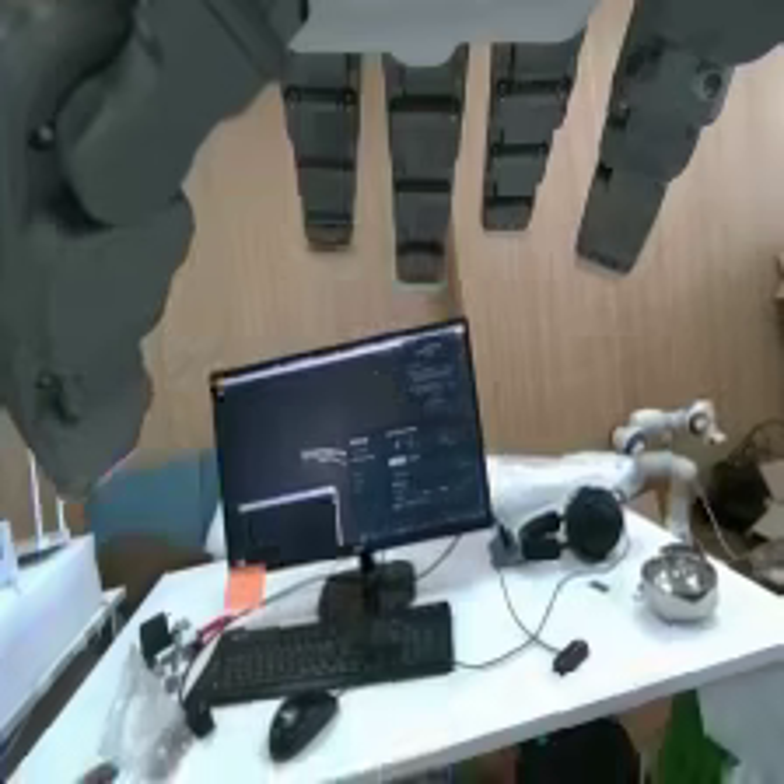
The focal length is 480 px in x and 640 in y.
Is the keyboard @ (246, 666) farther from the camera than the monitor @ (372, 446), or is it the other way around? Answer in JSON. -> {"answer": "monitor"}
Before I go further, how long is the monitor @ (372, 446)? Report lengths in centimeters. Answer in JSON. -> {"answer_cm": 53.0}
